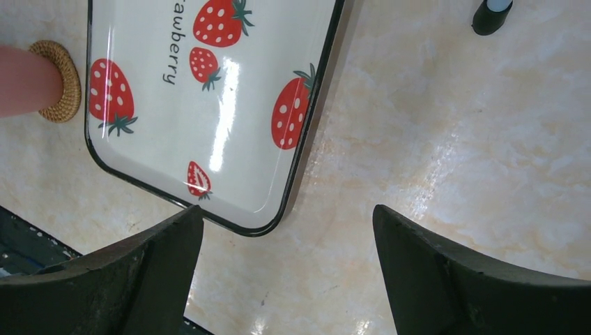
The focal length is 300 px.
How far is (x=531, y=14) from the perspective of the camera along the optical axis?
0.681ft

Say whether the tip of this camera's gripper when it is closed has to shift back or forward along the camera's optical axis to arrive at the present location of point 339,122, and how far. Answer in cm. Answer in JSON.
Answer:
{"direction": "forward", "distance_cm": 12.1}

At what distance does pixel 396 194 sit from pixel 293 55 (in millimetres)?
153

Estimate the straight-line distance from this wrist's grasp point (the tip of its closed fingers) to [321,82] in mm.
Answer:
143

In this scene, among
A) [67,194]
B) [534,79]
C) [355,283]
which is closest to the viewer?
[534,79]

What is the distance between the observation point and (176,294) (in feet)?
0.37

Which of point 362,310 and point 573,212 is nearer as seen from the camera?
point 573,212

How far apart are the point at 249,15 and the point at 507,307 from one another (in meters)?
0.28

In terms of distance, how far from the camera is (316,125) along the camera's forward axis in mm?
278

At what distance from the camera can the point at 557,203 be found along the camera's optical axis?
22.8cm

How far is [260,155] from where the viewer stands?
0.986ft

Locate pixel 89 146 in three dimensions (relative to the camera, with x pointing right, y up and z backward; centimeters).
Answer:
(-24.9, 2.8, -36.0)

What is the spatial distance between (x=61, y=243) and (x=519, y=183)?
1.928 ft

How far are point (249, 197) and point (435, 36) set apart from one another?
22.1 centimetres

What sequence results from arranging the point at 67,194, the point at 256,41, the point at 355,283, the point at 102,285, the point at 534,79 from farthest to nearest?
the point at 67,194, the point at 355,283, the point at 256,41, the point at 534,79, the point at 102,285

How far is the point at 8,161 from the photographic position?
0.45m

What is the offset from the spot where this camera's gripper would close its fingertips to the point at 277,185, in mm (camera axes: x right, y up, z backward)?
(-15, 4, -150)

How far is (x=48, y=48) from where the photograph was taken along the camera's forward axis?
364 mm

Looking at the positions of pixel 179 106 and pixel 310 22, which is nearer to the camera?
pixel 310 22

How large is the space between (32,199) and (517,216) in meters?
0.62

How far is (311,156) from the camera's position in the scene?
11.28 inches

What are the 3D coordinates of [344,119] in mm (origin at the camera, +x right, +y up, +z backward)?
(43, 44, -268)

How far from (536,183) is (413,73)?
0.13 meters

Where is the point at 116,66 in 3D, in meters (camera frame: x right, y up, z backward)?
(-0.202, 0.116, -0.336)

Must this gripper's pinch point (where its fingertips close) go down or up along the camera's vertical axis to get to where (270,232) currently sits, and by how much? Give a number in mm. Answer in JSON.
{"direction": "down", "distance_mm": 43}

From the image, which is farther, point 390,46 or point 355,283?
point 355,283

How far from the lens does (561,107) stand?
8.42 inches
